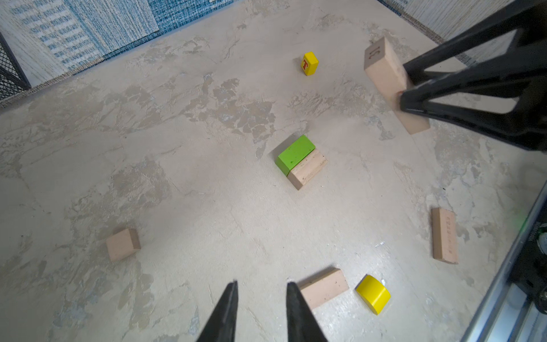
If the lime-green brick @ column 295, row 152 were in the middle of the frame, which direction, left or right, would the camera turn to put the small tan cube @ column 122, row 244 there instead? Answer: left
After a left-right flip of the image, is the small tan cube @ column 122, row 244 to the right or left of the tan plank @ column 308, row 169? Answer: right
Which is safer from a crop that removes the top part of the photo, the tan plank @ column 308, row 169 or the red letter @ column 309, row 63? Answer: the tan plank
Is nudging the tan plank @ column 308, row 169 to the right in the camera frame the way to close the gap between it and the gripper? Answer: no
